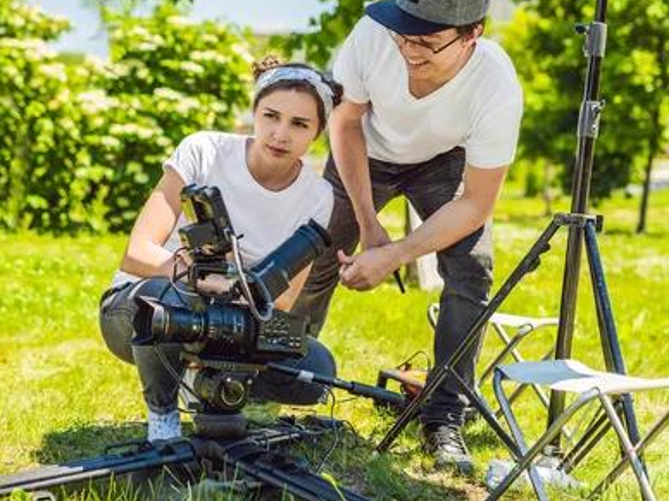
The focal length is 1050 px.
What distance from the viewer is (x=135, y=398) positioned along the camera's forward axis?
16.0 ft

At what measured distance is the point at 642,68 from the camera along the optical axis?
67.2 feet

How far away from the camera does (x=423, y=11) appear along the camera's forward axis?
3.65 m

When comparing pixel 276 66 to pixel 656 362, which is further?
pixel 656 362

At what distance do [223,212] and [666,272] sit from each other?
10.8 m

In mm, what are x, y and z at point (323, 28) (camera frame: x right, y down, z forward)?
(-91, -1800, 8473)

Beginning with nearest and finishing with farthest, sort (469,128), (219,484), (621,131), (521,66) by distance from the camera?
1. (219,484)
2. (469,128)
3. (621,131)
4. (521,66)

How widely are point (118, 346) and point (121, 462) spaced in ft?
2.35

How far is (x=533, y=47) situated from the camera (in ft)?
79.7

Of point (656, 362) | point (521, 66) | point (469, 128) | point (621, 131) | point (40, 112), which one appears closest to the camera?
point (469, 128)

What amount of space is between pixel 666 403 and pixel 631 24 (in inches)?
680

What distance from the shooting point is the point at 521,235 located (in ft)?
59.3

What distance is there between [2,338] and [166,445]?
121 inches

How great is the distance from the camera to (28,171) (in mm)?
12836

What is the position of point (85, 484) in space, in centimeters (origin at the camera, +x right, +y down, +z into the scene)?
(-78, 73, 331)

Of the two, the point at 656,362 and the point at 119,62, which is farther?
the point at 119,62

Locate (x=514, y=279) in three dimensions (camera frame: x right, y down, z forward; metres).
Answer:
(0.61, 0.10, 3.62)

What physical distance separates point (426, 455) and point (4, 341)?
294cm

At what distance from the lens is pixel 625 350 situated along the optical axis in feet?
22.3

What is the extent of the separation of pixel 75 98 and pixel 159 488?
33.1 ft

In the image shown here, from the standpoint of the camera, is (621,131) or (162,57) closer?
(162,57)

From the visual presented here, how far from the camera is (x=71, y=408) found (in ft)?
15.3

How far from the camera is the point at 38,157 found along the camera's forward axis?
12.7m
